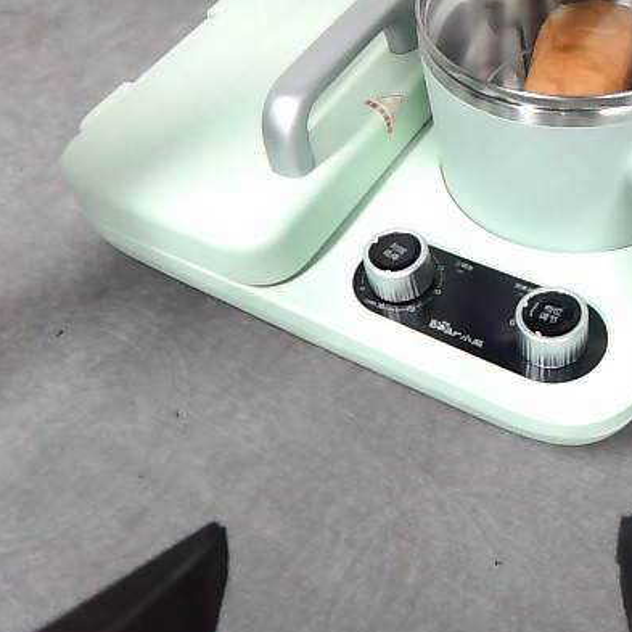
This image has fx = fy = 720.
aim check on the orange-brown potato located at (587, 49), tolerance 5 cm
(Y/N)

N.

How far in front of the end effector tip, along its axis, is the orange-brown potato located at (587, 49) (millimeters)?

Roughly 247 mm.

